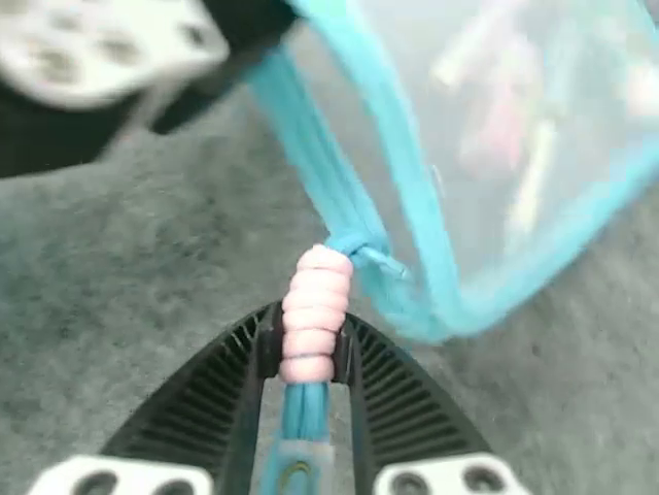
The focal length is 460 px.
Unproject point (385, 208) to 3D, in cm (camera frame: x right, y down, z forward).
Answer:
(2.2, -1.8, 21.7)

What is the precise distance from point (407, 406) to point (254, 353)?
0.039m

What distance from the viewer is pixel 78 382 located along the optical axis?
19.1cm

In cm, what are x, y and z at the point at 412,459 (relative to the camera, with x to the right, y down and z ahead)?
(1.3, 3.6, 8.0)

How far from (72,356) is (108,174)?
0.254 ft

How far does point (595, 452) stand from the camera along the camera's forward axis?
0.216 m

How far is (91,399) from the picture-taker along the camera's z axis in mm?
191

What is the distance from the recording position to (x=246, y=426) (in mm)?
94

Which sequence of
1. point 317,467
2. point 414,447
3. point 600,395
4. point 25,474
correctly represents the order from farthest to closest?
1. point 600,395
2. point 25,474
3. point 317,467
4. point 414,447

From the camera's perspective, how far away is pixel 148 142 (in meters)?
0.206

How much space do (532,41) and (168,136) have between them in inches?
7.27

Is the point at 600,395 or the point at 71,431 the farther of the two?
the point at 600,395

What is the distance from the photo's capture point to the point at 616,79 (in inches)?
9.47

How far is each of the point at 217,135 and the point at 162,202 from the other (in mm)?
39

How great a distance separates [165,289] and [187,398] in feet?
0.383

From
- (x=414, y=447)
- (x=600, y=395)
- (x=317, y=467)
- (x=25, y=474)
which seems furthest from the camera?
(x=600, y=395)

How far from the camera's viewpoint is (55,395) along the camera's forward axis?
18.9 centimetres

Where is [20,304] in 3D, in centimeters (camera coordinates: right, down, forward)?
(-13.1, 2.3, 19.2)

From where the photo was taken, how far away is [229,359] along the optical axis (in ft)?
0.353

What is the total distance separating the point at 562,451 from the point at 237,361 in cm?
17.8

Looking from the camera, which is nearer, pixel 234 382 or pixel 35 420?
pixel 234 382

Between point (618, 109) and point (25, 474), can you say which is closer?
point (25, 474)

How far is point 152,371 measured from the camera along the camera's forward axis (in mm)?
195
